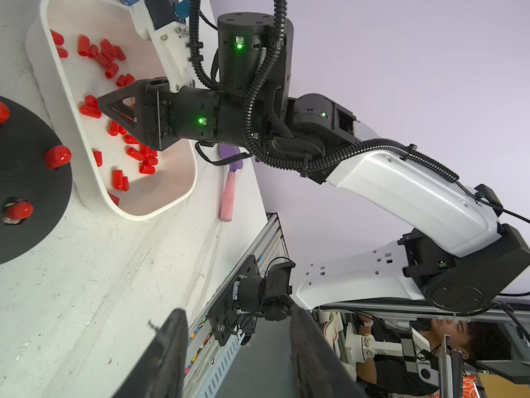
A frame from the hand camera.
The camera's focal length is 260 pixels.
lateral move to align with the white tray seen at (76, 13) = Left by 19.7 centimetres.
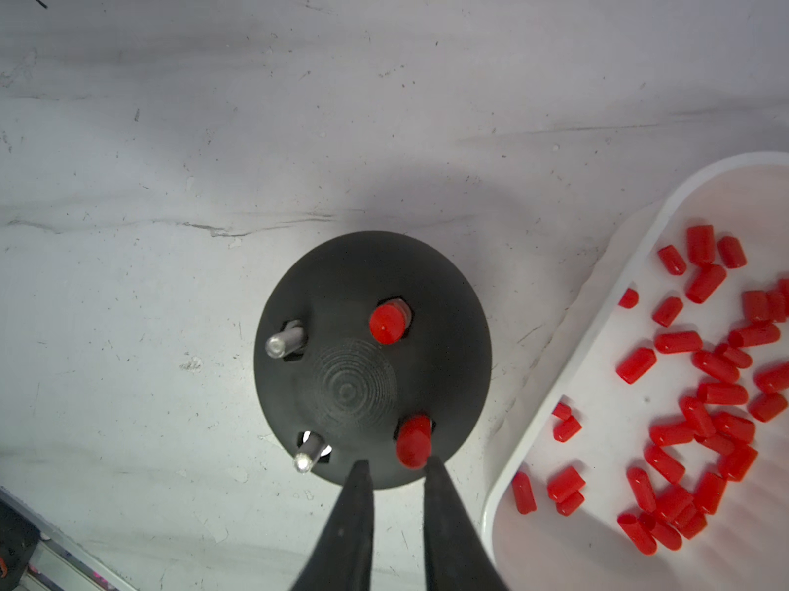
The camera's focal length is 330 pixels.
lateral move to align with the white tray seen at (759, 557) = Right by 20.4 centimetres.
